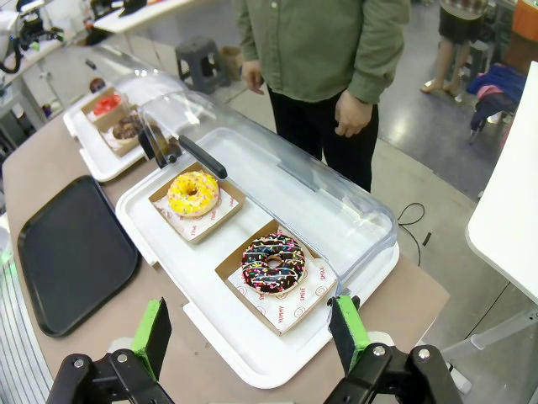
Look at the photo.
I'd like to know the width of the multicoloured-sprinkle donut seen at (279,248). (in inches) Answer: 3.5 inches
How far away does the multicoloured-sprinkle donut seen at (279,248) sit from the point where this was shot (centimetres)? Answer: 43.1 centimetres
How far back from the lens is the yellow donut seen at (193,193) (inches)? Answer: 20.9 inches
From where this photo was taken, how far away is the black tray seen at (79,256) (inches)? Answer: 20.3 inches
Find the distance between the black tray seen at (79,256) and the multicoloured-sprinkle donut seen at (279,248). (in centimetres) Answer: 40.0 centimetres
